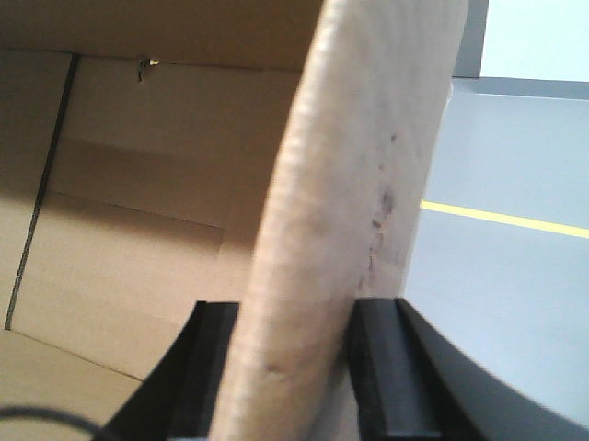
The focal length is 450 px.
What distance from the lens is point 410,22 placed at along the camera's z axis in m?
0.114

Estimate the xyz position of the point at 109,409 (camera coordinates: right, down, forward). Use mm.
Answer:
(-118, 132, 296)

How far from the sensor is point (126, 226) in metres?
0.364

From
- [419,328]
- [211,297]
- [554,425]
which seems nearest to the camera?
[554,425]

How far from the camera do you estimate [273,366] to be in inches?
2.98

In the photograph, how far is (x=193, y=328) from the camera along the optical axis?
9.6cm

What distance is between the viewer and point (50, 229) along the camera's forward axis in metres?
0.407

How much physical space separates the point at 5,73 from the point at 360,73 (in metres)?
0.452

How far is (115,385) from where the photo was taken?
335 mm

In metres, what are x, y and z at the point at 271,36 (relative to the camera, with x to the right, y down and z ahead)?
(-0.013, -0.109, 0.289)

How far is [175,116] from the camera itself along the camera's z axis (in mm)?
377

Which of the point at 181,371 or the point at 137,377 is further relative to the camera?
the point at 137,377

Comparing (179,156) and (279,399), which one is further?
(179,156)

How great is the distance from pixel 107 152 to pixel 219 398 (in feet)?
1.183

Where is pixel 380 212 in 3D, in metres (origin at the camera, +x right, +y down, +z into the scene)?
(0.024, 0.002, 0.125)

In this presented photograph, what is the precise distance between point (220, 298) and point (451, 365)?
0.287 metres

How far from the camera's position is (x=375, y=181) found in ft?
0.370

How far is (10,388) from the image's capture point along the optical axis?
29.9cm

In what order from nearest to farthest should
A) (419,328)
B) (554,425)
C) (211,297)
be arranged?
(554,425), (419,328), (211,297)

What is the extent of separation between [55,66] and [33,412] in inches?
11.83

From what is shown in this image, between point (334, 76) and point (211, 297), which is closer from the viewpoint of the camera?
point (334, 76)

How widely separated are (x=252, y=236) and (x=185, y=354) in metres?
0.271
